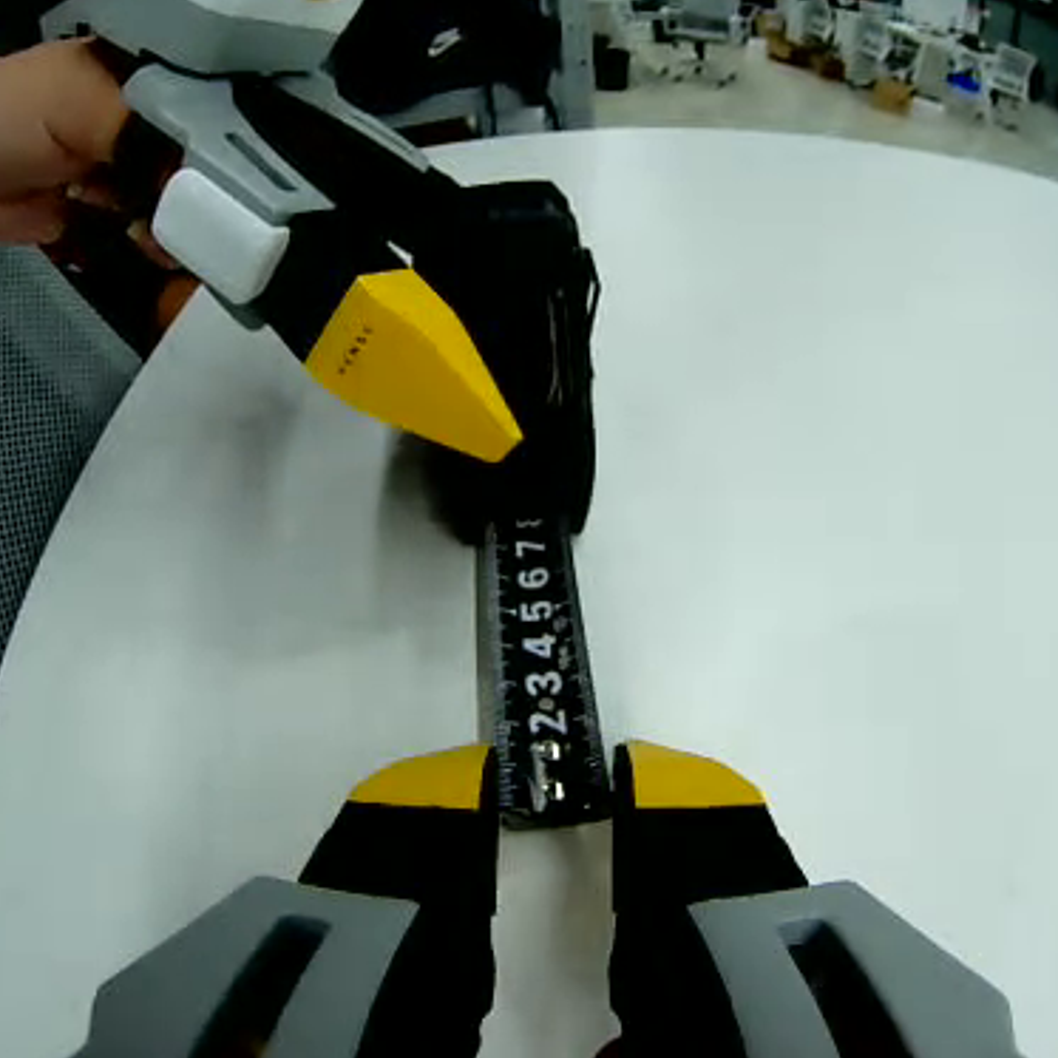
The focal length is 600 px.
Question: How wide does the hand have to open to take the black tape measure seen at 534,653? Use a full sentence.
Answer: The true width of the black tape measure seen at 534,653 is 22 millimetres.

